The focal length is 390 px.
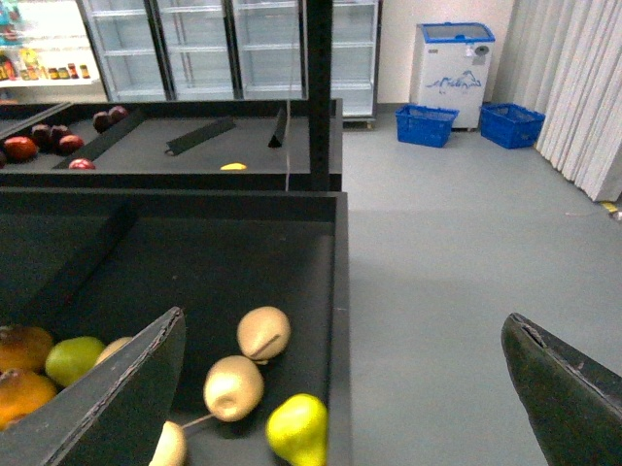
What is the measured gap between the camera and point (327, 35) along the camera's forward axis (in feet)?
2.37

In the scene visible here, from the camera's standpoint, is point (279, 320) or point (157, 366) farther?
point (279, 320)

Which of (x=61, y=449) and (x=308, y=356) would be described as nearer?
(x=61, y=449)

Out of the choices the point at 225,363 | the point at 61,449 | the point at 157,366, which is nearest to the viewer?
the point at 61,449

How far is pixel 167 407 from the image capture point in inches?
3.54

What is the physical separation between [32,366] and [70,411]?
63.0 centimetres

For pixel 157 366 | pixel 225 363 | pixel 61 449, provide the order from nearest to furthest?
pixel 61 449, pixel 157 366, pixel 225 363

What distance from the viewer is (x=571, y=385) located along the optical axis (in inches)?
3.00

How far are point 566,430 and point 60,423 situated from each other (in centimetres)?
9.5

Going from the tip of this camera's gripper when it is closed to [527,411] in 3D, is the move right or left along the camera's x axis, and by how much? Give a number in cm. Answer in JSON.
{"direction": "right", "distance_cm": 4.3}

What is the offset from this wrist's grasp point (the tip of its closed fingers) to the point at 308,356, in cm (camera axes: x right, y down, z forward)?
(-1.2, 16.2, 49.6)

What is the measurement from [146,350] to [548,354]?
0.09 meters

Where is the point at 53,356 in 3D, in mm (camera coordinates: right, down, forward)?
(-361, 167, 537)

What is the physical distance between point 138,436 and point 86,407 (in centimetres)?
1.8

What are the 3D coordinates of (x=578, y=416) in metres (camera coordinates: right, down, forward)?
(0.052, 0.035, 0.075)

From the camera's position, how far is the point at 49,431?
0.201ft

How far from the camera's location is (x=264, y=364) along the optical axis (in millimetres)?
582

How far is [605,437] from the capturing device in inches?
2.73

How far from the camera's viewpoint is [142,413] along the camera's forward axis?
0.08m

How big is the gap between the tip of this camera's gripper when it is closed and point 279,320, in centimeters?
50.1

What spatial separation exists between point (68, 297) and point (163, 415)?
0.78 m

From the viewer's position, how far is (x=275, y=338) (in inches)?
22.17

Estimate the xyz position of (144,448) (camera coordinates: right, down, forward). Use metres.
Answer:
(-0.035, 0.045, 0.081)

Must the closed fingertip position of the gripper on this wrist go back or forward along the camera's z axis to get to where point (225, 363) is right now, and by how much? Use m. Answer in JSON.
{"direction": "forward", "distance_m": 0.417}

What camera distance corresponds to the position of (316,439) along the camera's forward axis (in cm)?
43.0

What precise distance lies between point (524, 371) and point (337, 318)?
449 millimetres

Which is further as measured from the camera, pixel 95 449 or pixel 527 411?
pixel 527 411
